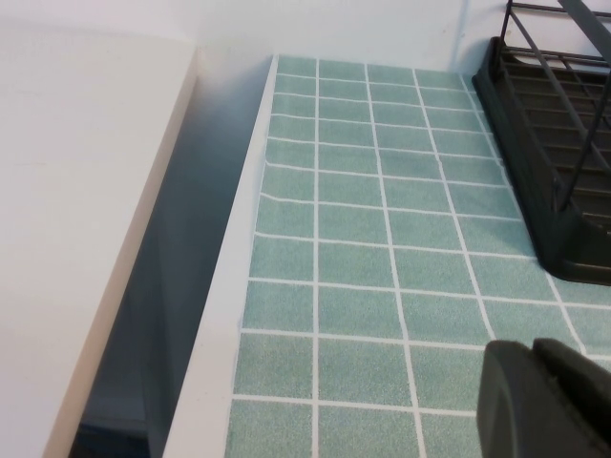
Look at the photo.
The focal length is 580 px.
range to pixel (x=330, y=61): 62 cm
range to pixel (x=46, y=112): 49 cm
range to pixel (x=354, y=327): 34 cm
range to pixel (x=202, y=251): 78 cm
range to pixel (x=305, y=125): 52 cm
range to pixel (x=219, y=56): 62 cm
pixel (x=348, y=27) ↔ pixel (x=219, y=56) distance: 14 cm
measured depth of pixel (x=348, y=27): 60 cm
